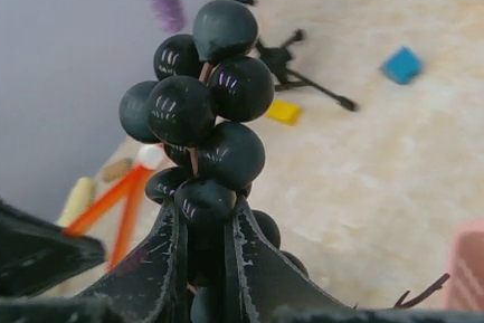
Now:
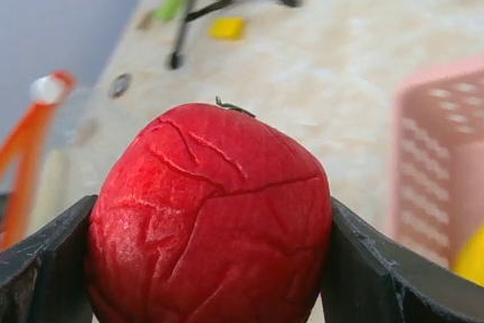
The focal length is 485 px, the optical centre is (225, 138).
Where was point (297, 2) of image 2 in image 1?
[355, 107]
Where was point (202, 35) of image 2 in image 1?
hidden
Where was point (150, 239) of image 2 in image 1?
moved
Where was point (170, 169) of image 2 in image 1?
moved
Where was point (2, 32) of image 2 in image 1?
[64, 58]
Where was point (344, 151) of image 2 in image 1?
[381, 260]
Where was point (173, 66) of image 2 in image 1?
hidden
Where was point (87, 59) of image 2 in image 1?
hidden
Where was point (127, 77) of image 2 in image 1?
hidden
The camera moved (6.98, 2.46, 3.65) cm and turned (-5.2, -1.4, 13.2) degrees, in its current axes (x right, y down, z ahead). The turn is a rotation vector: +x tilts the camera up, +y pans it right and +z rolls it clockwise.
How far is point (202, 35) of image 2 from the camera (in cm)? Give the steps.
In image 1: hidden, so can't triangulate
Estimated depth ≈ 63.1 cm
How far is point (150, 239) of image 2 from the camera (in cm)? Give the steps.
In image 1: it moved, so can't triangulate
Estimated depth ≈ 10.5 cm
